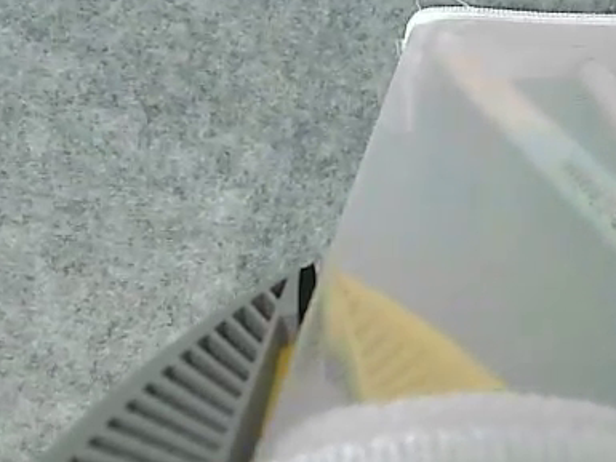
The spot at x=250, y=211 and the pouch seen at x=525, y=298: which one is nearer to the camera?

The pouch seen at x=525, y=298 is closer to the camera.

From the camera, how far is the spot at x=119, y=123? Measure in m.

Around 0.255m.

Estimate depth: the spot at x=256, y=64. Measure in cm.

Roughly 24.9cm from the viewpoint.

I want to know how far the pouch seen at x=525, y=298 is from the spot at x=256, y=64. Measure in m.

That's roughly 0.121m.

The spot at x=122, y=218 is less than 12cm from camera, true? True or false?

false

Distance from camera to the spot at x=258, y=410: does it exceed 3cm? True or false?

true

